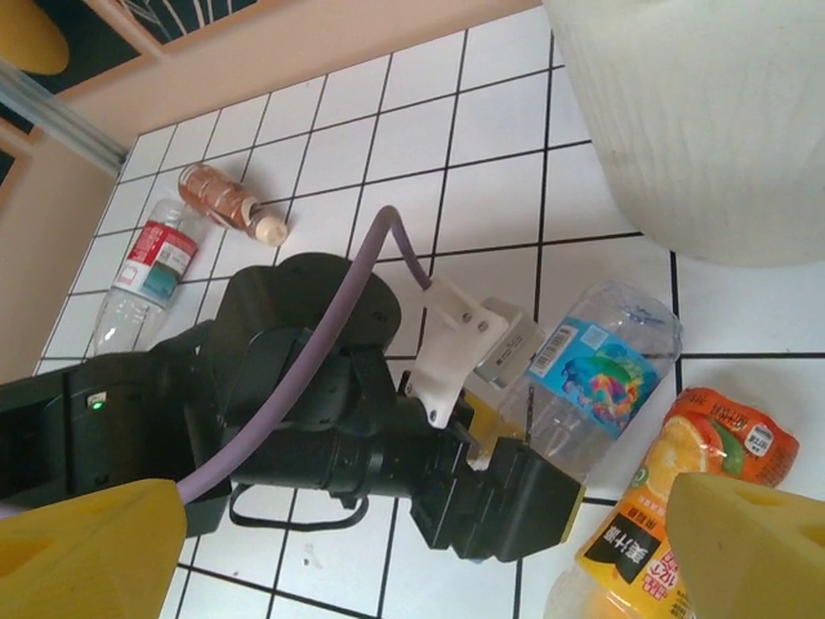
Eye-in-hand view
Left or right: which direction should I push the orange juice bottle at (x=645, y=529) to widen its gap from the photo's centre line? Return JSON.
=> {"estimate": "right"}
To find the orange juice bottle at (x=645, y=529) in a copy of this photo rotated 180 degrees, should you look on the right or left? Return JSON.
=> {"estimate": "left"}
